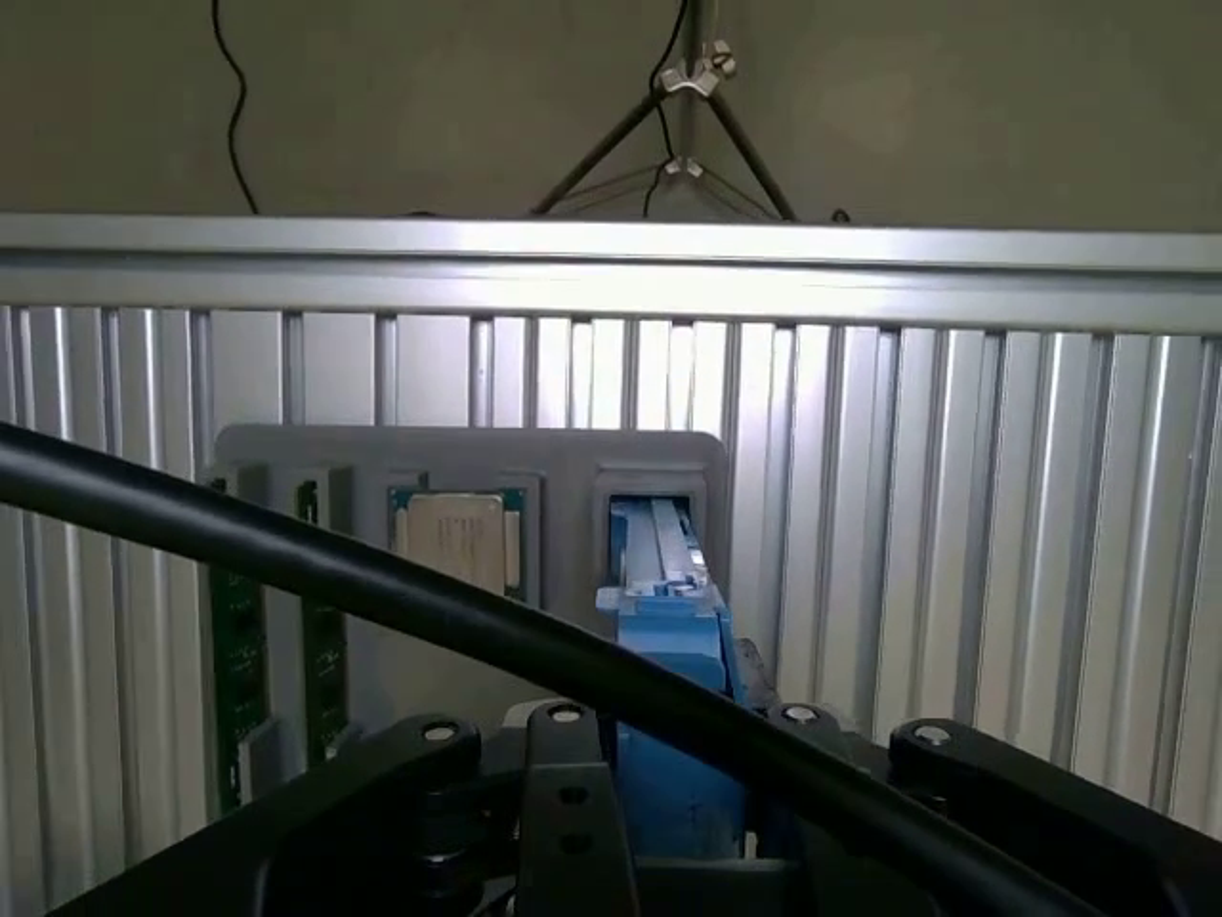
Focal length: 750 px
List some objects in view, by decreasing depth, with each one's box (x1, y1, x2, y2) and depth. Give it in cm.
black tripod: [531, 40, 798, 222]; 73.5 cm
gray plastic tray: [212, 426, 729, 743]; 29.6 cm
beige processor chip: [395, 493, 506, 594]; 28.7 cm

